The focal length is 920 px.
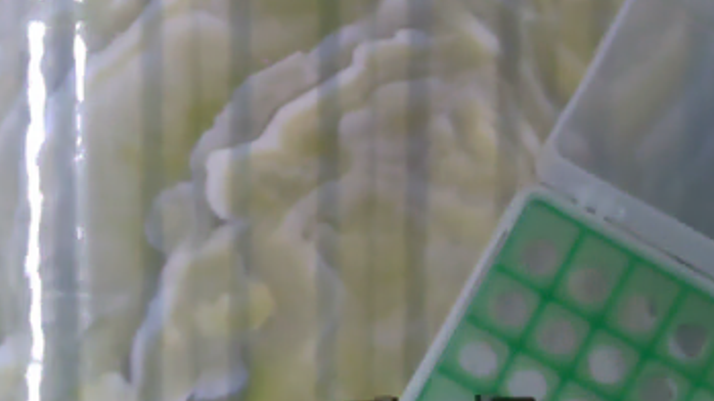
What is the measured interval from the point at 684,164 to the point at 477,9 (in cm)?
11.0

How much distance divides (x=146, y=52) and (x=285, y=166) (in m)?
0.079

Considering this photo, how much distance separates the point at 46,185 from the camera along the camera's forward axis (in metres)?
0.432

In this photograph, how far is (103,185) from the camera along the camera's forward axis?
0.428 m

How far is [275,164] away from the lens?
41.3 centimetres

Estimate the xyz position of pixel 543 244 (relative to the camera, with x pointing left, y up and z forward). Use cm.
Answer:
(-5.4, -1.3, 26.8)

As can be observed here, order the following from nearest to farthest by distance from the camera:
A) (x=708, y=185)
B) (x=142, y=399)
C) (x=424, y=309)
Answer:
1. (x=708, y=185)
2. (x=424, y=309)
3. (x=142, y=399)

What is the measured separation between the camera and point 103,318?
43.4cm

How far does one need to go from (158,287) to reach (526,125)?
17.9 cm

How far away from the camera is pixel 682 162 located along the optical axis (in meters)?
0.380

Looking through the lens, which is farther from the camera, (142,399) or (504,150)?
(142,399)

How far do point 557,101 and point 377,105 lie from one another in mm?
78

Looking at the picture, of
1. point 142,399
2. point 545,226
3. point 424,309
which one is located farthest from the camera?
point 142,399

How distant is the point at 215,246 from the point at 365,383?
3.55 inches

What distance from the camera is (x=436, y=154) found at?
400mm

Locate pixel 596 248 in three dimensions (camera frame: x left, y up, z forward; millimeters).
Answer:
(-70, -14, 265)

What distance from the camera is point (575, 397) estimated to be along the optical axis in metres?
0.269

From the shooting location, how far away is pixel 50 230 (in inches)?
17.09

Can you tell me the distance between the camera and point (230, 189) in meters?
0.418

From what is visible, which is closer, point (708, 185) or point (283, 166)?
point (708, 185)

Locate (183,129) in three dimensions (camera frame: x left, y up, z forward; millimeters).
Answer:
(76, 31, 419)

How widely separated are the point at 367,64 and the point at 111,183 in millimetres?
127

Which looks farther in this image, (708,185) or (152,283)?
(152,283)
